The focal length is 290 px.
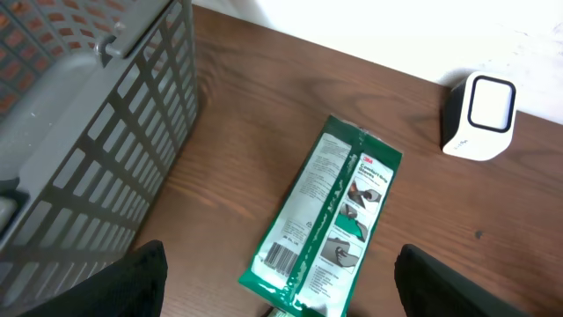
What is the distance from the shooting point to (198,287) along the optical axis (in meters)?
0.372

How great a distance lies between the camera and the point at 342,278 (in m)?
0.371

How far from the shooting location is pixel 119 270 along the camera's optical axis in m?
0.072

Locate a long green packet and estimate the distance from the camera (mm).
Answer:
(325, 219), 399 mm

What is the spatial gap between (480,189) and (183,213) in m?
0.476

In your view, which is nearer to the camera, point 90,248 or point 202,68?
point 90,248

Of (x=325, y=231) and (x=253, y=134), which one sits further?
(x=253, y=134)

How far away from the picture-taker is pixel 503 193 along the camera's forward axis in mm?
474

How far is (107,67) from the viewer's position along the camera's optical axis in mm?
166

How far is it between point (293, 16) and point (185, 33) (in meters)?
0.304

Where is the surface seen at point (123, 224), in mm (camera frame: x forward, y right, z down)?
(302, -170, 69)

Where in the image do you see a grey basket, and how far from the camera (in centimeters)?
(88, 114), 15.5 centimeters

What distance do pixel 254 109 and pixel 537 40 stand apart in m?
0.439

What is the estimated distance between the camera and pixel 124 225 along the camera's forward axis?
304 millimetres

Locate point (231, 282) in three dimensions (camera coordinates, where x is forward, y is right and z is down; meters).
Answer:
(0.379, -0.069, 0.164)

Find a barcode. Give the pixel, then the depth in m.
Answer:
(281, 255), 0.365 m

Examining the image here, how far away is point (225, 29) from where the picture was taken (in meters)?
0.531

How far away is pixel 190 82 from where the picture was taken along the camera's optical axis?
0.330 meters

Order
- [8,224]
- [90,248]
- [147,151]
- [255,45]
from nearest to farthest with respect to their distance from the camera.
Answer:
[8,224]
[90,248]
[147,151]
[255,45]

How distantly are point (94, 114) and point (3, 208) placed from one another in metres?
0.059
